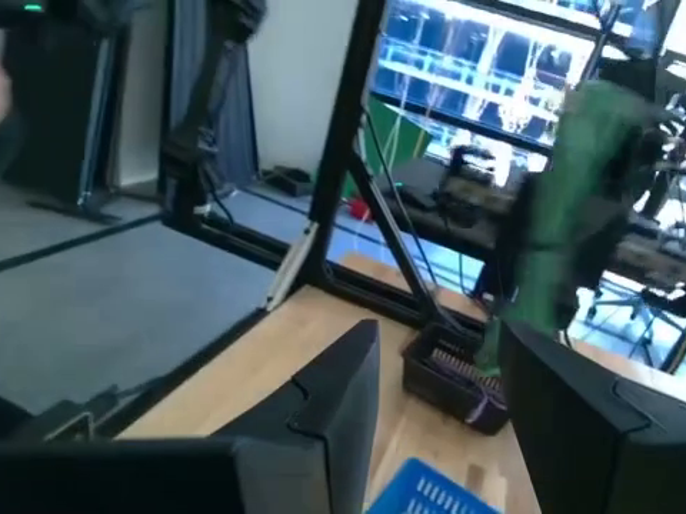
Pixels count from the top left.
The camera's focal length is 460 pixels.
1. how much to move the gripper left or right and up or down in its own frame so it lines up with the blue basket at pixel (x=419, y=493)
right by 0.2 inches and down by 11.4 inches
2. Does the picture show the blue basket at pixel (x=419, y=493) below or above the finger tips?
below
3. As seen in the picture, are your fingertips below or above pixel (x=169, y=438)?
above
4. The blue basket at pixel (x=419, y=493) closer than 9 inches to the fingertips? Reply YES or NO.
NO
